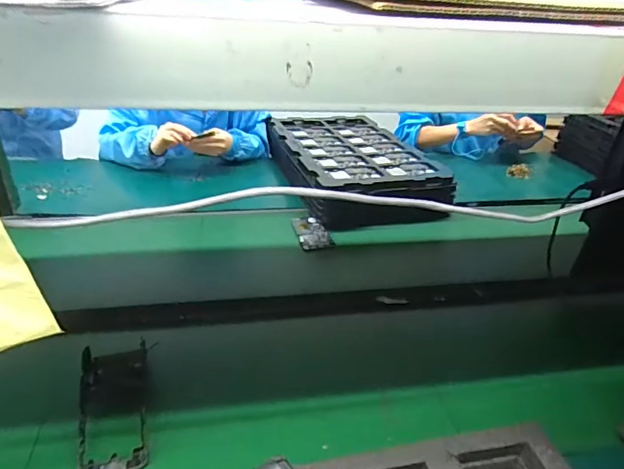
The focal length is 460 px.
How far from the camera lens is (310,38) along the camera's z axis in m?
0.248

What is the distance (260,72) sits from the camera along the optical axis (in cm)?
25.4

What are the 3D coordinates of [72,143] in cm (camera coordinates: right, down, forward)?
(-82.5, -31.3, 157.9)

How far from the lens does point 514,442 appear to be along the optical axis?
0.470 meters

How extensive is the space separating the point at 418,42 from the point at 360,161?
86.5cm

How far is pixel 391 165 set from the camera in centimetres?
109.9

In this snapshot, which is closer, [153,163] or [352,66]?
[352,66]

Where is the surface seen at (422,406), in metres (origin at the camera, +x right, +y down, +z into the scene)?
(0.143, 0.222, 0.590)

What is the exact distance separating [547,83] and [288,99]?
0.549 feet

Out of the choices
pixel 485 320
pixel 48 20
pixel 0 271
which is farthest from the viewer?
pixel 485 320

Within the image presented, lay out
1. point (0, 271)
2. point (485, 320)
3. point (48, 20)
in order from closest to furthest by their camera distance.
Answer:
point (48, 20) → point (0, 271) → point (485, 320)

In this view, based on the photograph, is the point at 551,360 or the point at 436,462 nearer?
the point at 436,462

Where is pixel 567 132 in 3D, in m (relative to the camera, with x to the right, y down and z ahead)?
(0.816, -0.324, 1.461)

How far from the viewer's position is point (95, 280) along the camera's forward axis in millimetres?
791

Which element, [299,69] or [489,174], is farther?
[489,174]

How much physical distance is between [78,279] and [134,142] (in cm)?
49.1

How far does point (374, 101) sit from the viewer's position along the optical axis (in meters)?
0.272

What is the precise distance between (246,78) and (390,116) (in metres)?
1.262

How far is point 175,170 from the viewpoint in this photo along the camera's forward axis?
49.00 inches

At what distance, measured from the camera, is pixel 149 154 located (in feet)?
3.805

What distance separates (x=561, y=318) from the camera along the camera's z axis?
783 mm

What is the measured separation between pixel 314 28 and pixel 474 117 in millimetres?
1247

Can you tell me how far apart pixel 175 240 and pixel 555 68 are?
761mm
